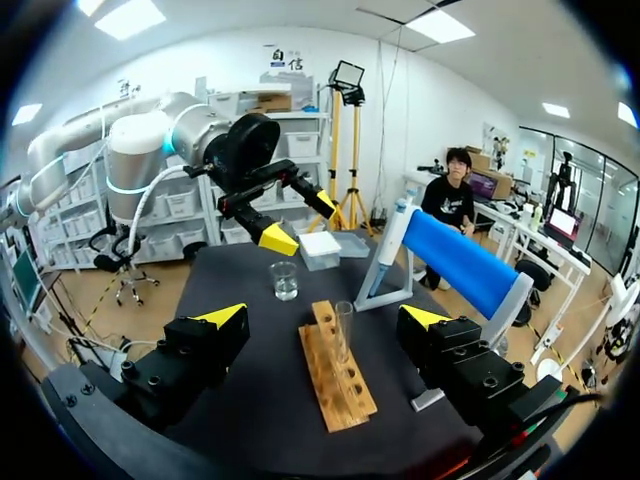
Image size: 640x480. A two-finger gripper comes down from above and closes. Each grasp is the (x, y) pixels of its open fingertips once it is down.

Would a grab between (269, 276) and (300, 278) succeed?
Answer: Yes

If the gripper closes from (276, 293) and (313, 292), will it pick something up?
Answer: No

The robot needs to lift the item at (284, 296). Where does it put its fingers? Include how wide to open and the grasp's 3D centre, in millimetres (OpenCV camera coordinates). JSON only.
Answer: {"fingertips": [[267, 280], [301, 276]], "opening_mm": 86, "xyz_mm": [-100, 113, 518]}

